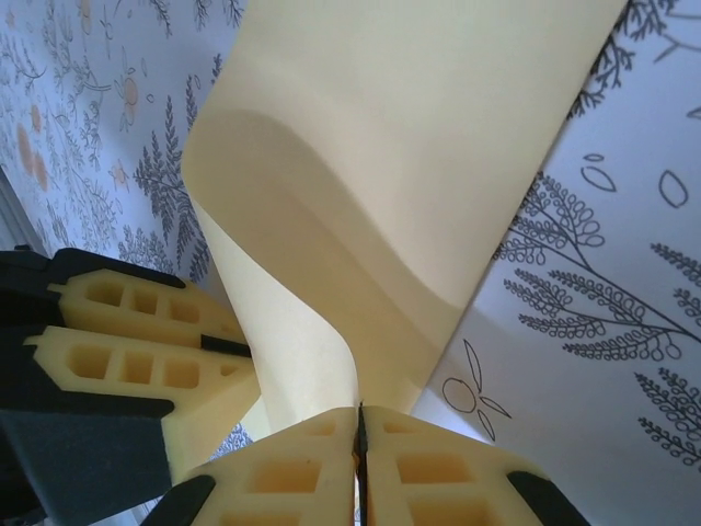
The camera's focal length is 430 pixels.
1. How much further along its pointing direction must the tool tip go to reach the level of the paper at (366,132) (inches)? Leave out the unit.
1.3
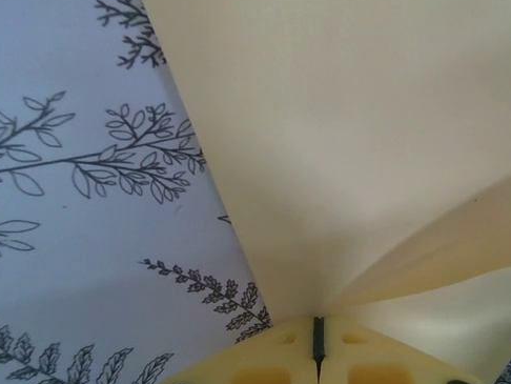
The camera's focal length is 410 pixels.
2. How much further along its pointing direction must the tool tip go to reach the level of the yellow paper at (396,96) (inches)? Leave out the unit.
0.6
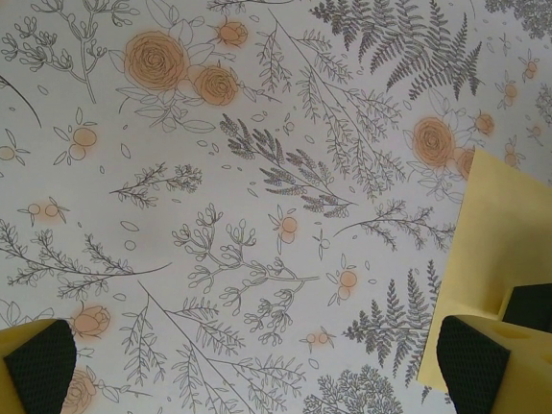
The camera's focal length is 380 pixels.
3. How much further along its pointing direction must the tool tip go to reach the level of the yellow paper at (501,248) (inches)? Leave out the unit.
7.3
